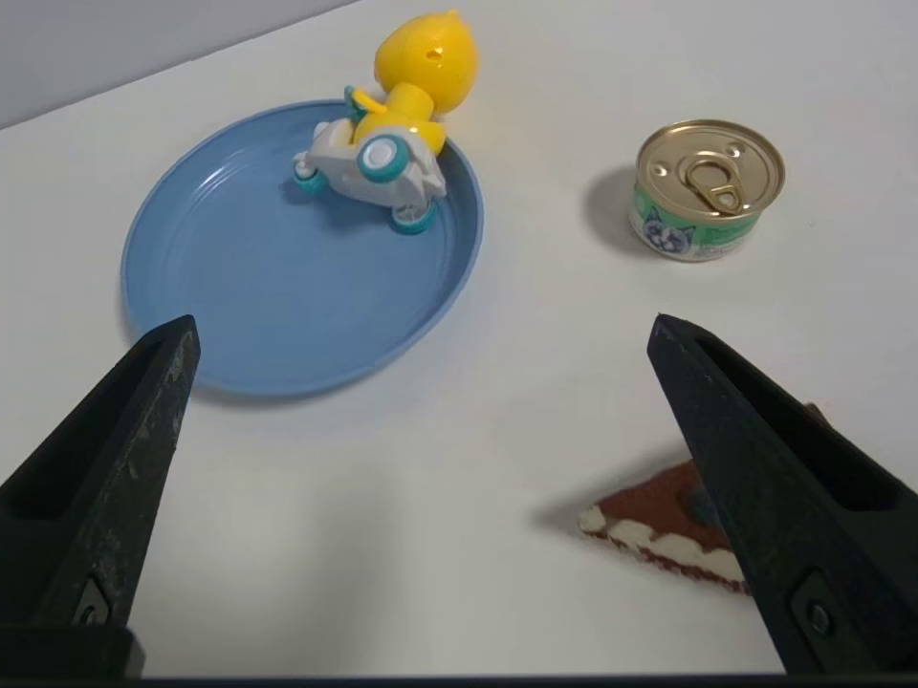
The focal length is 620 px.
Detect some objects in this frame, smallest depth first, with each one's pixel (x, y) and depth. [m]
- chocolate cake slice: [668, 521], 0.213 m
- small tin can: [701, 186], 0.289 m
- yellow and white toy: [384, 153], 0.298 m
- blue plate: [288, 290], 0.339 m

